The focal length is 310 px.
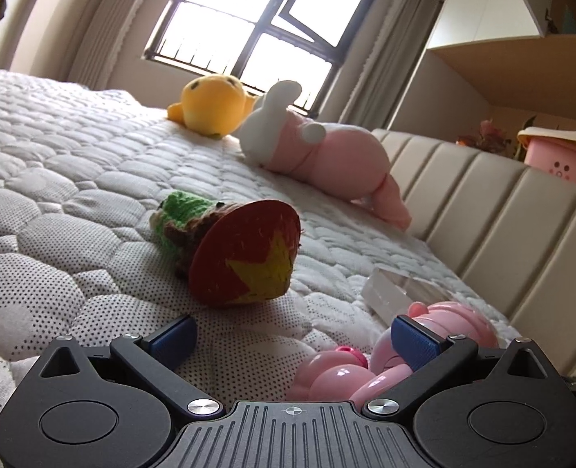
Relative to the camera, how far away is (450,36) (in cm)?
109.1

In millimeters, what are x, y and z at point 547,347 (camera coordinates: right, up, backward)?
(473, -203, -378)

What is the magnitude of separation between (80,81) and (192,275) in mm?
2234

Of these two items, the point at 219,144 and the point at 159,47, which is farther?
the point at 159,47

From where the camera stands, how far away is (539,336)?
15.84 inches

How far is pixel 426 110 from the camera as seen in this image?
1355mm

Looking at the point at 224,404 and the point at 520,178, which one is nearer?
the point at 224,404

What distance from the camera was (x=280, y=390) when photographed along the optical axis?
0.13m

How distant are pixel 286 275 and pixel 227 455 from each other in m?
0.13

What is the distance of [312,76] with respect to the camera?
2058 mm

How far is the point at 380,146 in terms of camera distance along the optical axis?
0.75m

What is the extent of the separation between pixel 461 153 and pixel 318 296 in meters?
0.79

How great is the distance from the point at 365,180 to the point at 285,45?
1.72m

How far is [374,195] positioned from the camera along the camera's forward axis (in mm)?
793

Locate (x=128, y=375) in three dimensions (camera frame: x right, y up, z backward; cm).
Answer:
(-4.8, -4.2, -7.6)

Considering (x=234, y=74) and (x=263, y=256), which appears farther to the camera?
(x=234, y=74)

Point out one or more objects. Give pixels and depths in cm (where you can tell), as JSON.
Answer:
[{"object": "knitted toy", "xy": [247, 256], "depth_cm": 15.7}, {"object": "glossy pink plastic container", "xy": [374, 367]}, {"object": "pink bin", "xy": [562, 164]}]

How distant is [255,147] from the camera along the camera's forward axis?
27.93 inches
